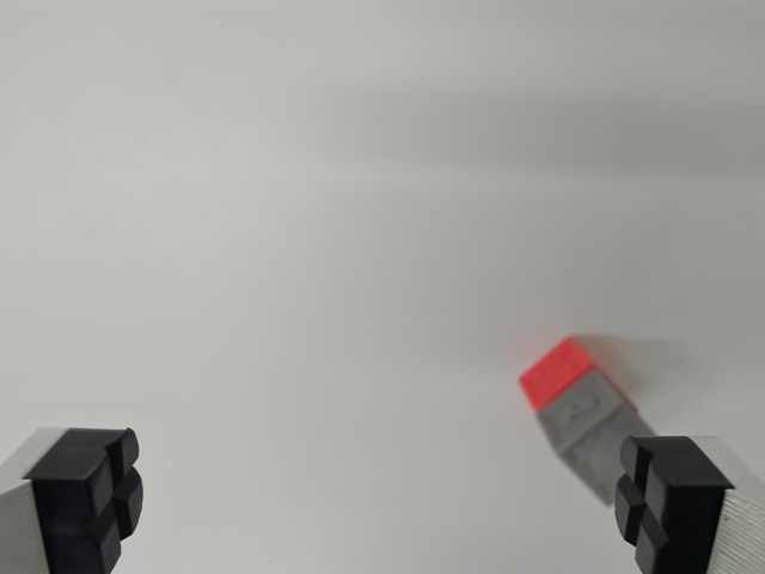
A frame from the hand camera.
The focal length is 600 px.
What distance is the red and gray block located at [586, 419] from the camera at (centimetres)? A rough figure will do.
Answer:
Roughly 38 centimeters.
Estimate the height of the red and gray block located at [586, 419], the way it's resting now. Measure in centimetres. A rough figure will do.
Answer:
Roughly 11 centimeters.
